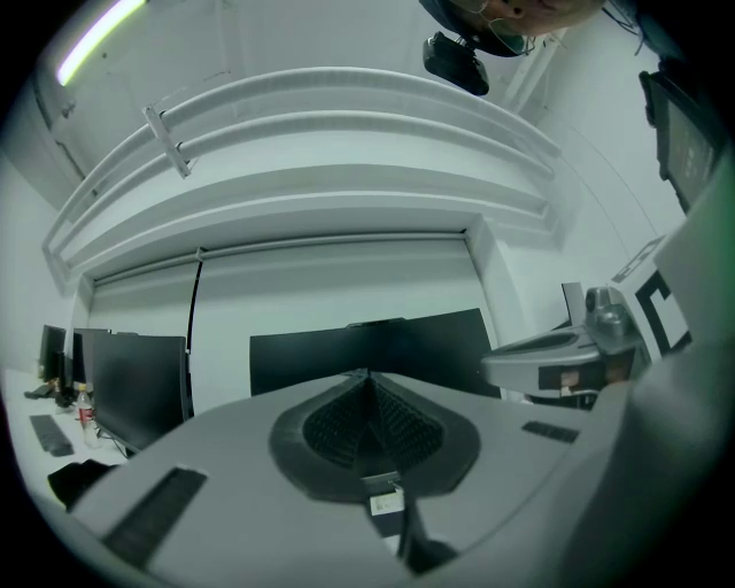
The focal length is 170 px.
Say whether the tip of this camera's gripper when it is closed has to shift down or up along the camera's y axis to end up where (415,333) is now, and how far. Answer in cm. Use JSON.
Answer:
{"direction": "down", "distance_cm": 3.2}

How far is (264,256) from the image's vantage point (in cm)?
85.3

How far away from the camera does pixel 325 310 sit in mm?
801

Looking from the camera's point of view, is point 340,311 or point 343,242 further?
point 343,242

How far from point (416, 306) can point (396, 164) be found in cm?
75.4

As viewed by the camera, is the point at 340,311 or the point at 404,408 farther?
the point at 340,311

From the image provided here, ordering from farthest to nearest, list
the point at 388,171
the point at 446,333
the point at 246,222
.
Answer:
the point at 388,171
the point at 246,222
the point at 446,333

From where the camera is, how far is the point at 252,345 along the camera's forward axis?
30.0 cm

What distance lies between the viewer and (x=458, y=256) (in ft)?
3.334

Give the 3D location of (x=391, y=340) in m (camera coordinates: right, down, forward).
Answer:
(0.046, 0.096, 0.333)

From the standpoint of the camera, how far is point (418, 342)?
1.101 feet

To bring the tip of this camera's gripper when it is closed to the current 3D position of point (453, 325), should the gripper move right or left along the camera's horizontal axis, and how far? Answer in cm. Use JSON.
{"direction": "right", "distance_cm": 18.1}

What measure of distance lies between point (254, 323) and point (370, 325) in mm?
678

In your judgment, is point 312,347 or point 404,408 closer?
point 404,408

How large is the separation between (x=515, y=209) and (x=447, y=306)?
105.2 centimetres

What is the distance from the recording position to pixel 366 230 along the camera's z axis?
0.942 metres

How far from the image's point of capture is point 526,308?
2.372 feet

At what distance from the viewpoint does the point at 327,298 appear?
82.2 centimetres

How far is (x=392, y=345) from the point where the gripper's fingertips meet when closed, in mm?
228

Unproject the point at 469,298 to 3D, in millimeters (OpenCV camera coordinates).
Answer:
(589, 35, 926)

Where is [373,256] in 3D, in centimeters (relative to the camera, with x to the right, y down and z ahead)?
(3.2, -19.3, 93.0)

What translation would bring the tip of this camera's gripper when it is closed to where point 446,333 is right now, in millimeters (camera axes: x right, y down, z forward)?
(160, 36, 239)

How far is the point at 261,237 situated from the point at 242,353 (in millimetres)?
602

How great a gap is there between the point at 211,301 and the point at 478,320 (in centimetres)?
115.0

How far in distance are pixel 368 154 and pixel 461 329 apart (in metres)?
0.958

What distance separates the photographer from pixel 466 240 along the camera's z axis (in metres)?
1.057

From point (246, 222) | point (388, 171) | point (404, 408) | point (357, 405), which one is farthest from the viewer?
point (388, 171)
